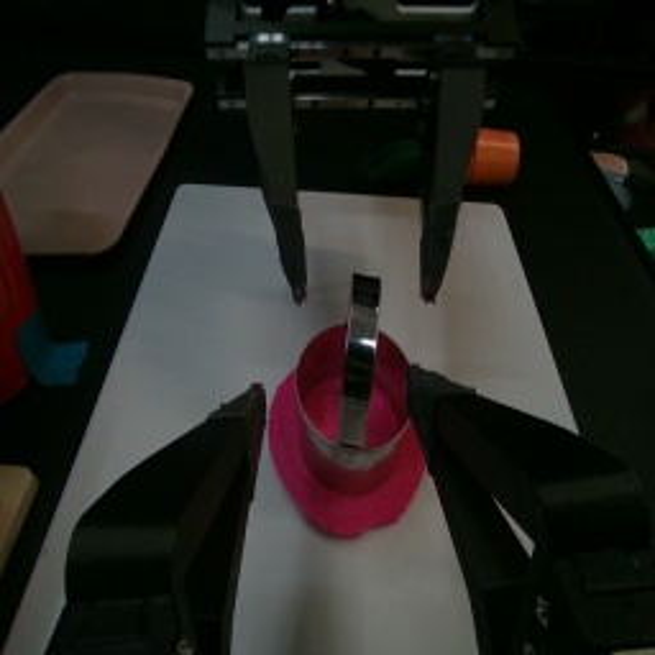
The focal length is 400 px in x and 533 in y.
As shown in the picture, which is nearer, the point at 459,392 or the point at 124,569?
the point at 124,569

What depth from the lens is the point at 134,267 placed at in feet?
0.904

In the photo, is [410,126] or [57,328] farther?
[410,126]

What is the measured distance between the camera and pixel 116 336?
24.4 centimetres

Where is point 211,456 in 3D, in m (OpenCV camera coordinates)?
(-0.027, 0.021, 0.092)

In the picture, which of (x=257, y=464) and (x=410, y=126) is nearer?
(x=257, y=464)

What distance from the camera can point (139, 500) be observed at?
0.252 ft

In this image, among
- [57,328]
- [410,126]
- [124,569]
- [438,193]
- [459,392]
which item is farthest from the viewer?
[410,126]

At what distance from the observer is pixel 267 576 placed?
0.177 metres

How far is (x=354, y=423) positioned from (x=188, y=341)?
5.24 inches

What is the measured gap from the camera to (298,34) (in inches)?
6.29

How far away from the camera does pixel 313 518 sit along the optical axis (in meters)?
0.183

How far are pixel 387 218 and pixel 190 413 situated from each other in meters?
0.184

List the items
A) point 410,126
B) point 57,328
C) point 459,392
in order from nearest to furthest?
point 459,392 < point 57,328 < point 410,126

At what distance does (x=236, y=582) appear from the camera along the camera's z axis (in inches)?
4.21

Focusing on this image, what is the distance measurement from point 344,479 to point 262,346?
0.091 m

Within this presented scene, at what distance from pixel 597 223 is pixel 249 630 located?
337 millimetres

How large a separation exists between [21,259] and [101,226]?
92 mm

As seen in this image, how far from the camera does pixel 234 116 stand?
390mm

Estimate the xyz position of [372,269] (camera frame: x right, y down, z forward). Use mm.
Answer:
(30, -33, 282)

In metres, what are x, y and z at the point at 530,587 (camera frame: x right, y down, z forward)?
(0.039, 0.037, 0.078)

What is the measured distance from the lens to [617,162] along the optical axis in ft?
1.243

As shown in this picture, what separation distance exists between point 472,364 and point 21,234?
322 millimetres
